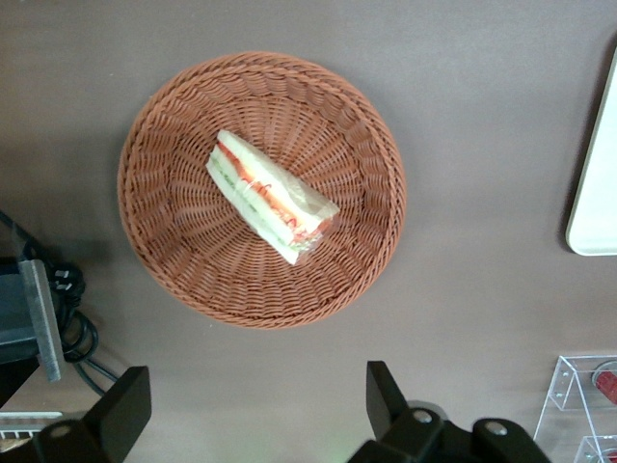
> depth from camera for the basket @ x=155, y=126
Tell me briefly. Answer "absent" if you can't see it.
36.0 centimeters, roughly.
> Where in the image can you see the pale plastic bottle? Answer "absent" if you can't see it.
absent
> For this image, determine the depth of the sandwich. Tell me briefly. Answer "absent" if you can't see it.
Looks like 35.5 centimeters.
